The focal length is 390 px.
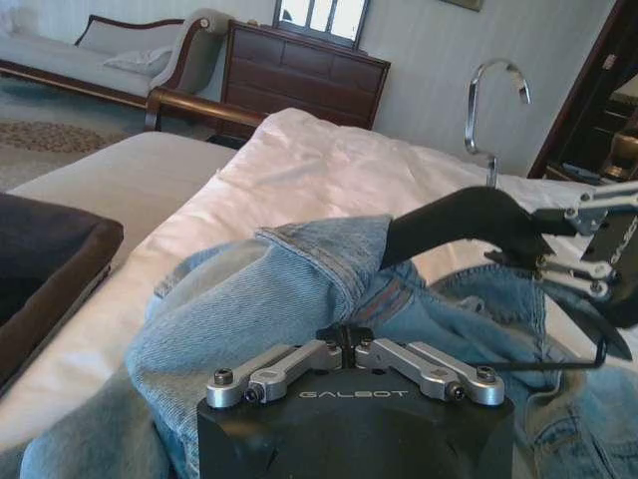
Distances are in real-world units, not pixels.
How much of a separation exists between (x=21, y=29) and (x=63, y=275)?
3.79m

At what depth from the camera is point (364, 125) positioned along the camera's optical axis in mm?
2916

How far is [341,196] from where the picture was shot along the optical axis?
81.7cm

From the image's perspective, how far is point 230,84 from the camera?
9.264 ft

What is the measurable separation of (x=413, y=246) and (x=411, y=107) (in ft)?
10.82

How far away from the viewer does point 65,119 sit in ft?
8.56

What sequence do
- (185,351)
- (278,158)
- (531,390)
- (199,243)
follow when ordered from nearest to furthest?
(185,351), (531,390), (199,243), (278,158)

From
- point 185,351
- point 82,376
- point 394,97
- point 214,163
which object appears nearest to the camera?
point 185,351

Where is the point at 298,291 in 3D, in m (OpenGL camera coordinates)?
(-0.013, -0.028, -0.229)

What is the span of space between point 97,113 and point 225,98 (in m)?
0.96

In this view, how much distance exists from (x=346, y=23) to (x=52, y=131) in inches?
86.06

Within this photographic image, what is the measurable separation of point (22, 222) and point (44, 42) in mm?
3158

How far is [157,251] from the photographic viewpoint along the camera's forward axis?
0.46 meters

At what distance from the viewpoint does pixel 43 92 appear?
301.0 centimetres

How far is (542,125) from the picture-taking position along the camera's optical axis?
10.833 ft

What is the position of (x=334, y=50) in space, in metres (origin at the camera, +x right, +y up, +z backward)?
(0.095, 1.336, -2.703)

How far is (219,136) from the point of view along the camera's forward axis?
2.86 meters

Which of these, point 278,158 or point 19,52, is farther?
point 19,52

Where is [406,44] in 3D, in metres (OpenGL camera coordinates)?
(0.674, 1.572, -3.082)

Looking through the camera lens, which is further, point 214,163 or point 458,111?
point 458,111

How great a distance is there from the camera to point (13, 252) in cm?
42.6

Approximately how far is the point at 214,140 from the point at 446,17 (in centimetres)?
199.4
